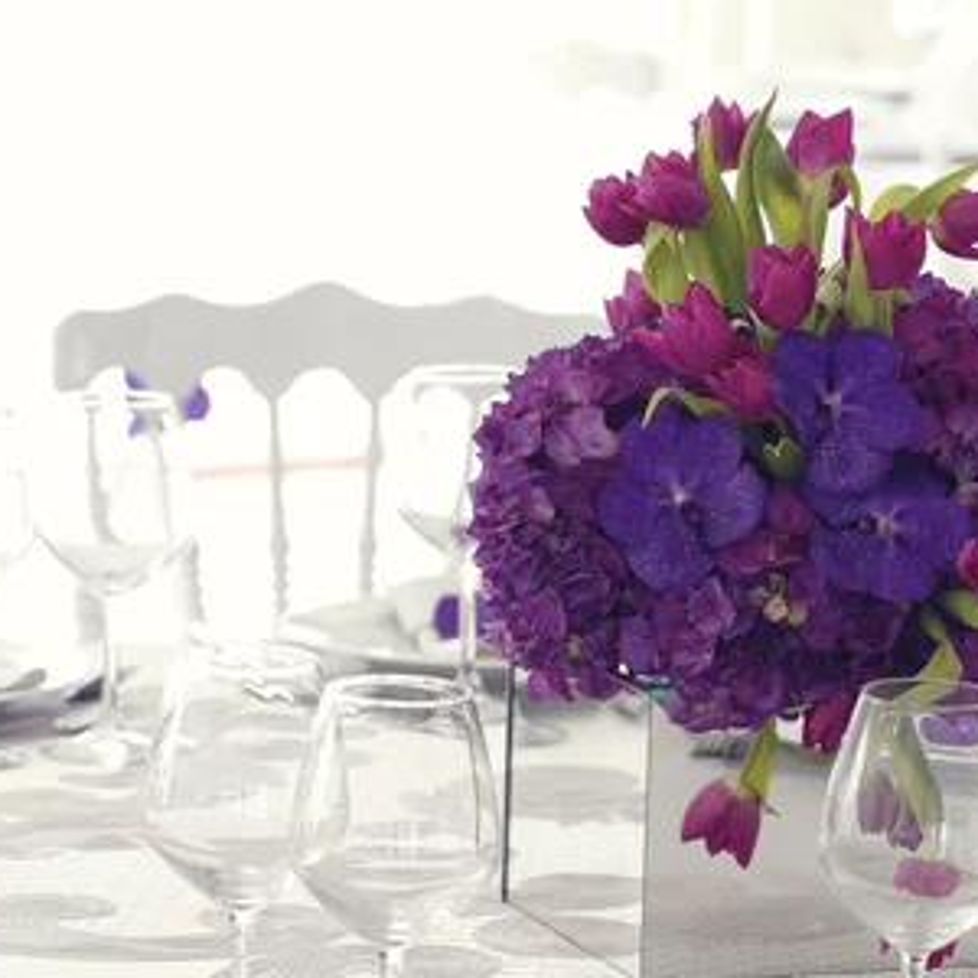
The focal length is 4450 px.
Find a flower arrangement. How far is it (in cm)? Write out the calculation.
Position in the image: (787, 464)
Opposite edges: (748, 862), (754, 118)
Apparent size = √((754 - 748)² + (862 - 118)²) = 744 px
Actual size ≈ 36.9 cm
Depth = focal length · actual size / apparent size = 4450 · 36.9 / 744 = 220.7 cm
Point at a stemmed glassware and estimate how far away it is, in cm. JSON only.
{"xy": [396, 845], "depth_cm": 204.8}
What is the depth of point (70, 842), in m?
2.551
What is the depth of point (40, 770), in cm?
270.5
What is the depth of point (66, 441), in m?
2.760
